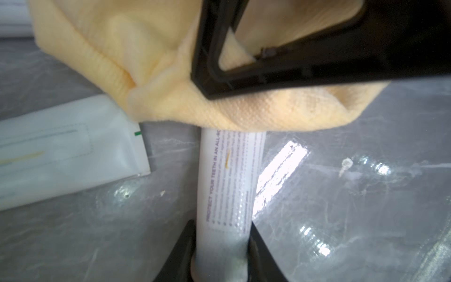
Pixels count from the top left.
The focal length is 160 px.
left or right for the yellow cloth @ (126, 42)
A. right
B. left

B

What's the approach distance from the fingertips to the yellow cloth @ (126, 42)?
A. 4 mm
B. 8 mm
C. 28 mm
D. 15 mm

C

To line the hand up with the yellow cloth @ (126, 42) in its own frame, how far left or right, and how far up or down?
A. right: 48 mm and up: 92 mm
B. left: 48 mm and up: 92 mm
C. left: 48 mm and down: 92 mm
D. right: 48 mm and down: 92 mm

B

